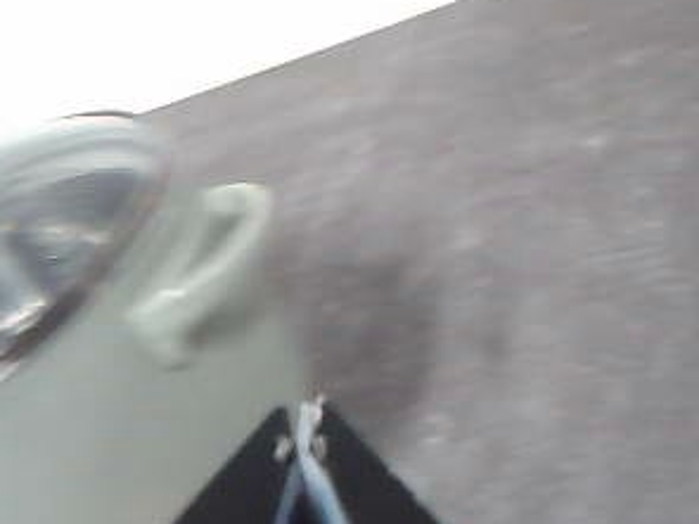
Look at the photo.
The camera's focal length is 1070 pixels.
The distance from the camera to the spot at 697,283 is 42.4 centimetres.
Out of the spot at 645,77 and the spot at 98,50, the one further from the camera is the spot at 98,50.
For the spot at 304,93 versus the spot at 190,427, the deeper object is the spot at 304,93.
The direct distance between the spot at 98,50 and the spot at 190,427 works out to 61.2 centimetres.
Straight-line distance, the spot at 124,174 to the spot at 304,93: 37.5 centimetres.
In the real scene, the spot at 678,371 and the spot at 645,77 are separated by 23.7 centimetres, point to point.
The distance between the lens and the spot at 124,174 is 43.0 centimetres.
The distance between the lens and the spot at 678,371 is 38.9 centimetres.
